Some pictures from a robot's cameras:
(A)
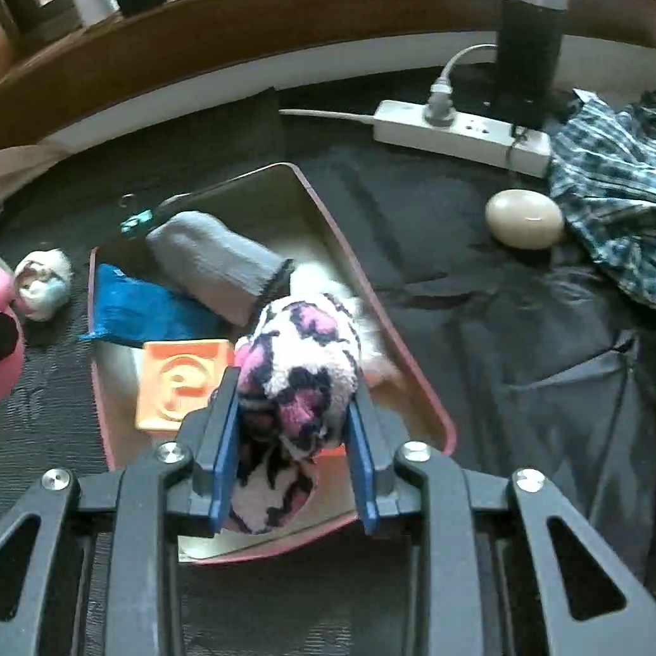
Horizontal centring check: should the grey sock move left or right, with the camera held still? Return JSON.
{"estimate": "right"}
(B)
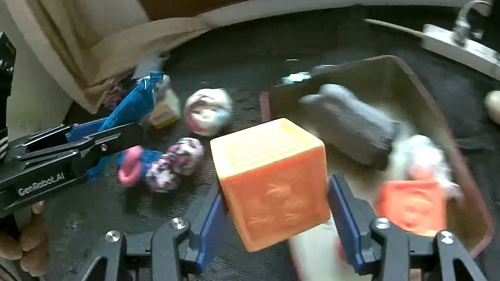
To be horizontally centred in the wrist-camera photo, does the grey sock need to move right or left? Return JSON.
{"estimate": "left"}
